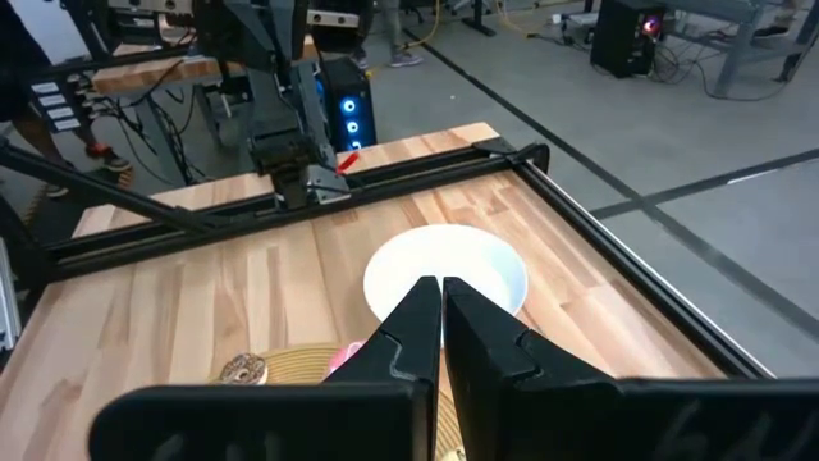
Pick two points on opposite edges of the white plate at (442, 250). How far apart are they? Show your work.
True size ≈ 19.5 cm
Edge pixels: (365, 275), (524, 267)
Apparent size = sqrt((524 - 365)^2 + (275 - 267)^2) = 159 px
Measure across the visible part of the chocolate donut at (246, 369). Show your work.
True size ≈ 4.6 cm
Edge pixels: (223, 368), (266, 368)
Apparent size = 266 - 223 = 43 px
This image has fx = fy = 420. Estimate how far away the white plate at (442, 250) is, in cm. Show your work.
Depth = focal length * true size / apparent size = 420 * 19.5 / 159 = 51.5 cm
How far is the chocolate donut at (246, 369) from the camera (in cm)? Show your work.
Depth = focal length * true size / apparent size = 420 * 4.6 / 43 = 44.9 cm
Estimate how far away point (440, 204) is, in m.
0.658
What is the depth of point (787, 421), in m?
0.036
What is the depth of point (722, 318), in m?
1.477
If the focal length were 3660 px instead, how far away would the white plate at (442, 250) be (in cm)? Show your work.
Depth = focal length * true size / apparent size = 3660 * 19.5 / 159 = 448.9 cm
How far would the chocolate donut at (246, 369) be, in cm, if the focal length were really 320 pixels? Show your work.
Depth = focal length * true size / apparent size = 320 * 4.6 / 43 = 34.2 cm
